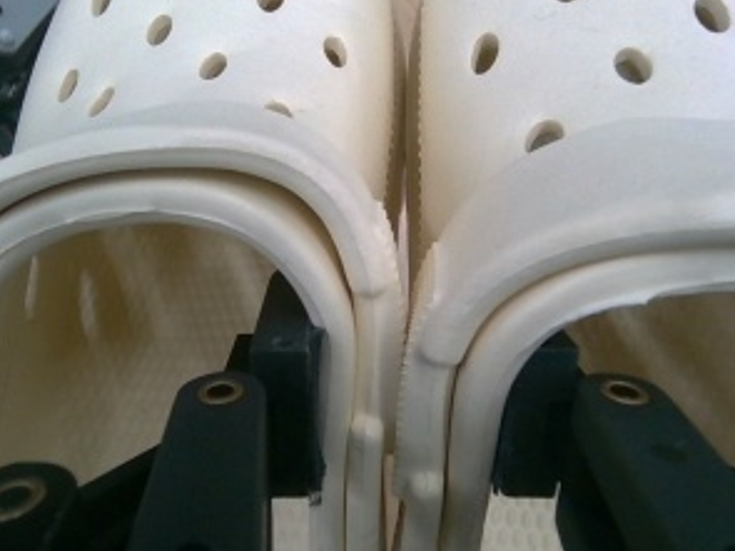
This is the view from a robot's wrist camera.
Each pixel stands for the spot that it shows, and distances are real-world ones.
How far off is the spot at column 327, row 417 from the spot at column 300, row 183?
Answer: 0.036 m.
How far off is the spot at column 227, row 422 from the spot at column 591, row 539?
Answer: 0.048 m.
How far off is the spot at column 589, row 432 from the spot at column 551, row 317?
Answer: 0.015 m.
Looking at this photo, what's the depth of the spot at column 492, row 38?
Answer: 0.105 m.
